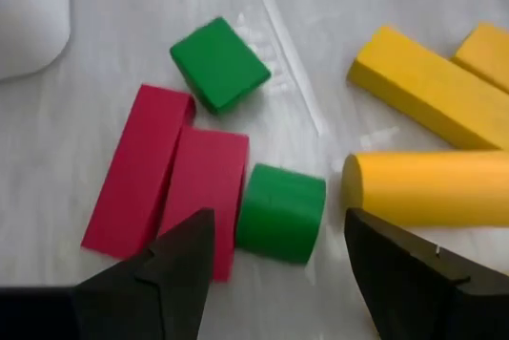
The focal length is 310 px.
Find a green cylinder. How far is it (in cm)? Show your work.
Pixel: (280, 211)
Endpoints: (270, 257), (291, 171)
Size in pixels = sqrt((291 - 270)**2 + (257 - 171)**2) = 89 px
Real size ~ 3.5 cm
Depth = focal length * real size / size in pixels = 310 * 3.5 / 89 = 12.2 cm
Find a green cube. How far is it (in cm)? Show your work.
Pixel: (219, 62)
Endpoints: (190, 86), (245, 42)
Size in pixels = sqrt((245 - 190)**2 + (86 - 42)**2) = 70 px
Real size ~ 3.1 cm
Depth = focal length * real size / size in pixels = 310 * 3.1 / 70 = 13.7 cm
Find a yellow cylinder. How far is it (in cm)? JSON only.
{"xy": [440, 187], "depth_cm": 10.9}
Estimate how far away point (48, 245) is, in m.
0.137
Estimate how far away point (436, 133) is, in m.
0.141
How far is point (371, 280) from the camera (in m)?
0.087
